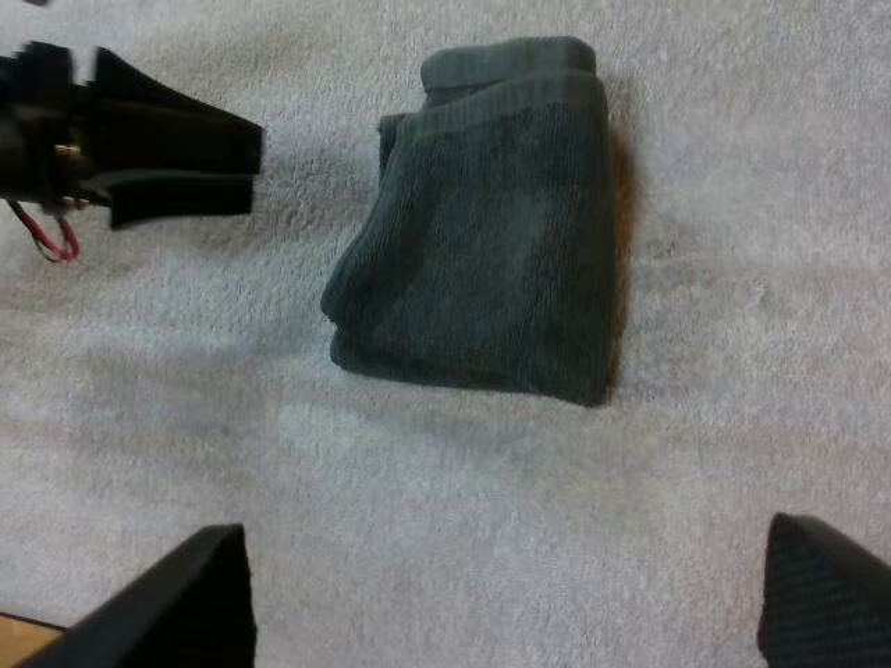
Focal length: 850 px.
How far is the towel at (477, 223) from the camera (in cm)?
36.1
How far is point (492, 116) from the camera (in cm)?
35.4
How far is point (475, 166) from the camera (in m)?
0.356
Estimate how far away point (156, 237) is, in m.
0.449
